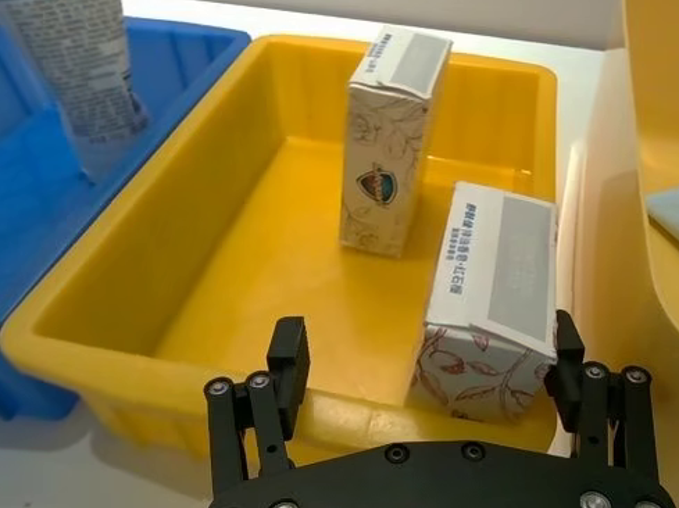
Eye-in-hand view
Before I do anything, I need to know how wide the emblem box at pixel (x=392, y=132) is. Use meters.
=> 0.035 meters.
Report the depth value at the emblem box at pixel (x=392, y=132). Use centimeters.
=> 22.8 centimeters.
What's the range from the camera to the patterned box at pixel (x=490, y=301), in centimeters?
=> 14.1 centimeters.
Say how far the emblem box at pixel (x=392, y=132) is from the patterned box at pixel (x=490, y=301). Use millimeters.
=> 112 millimeters.
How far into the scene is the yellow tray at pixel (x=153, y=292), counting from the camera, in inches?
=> 9.4 inches.
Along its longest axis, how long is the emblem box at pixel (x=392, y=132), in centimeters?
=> 10.8 centimeters.
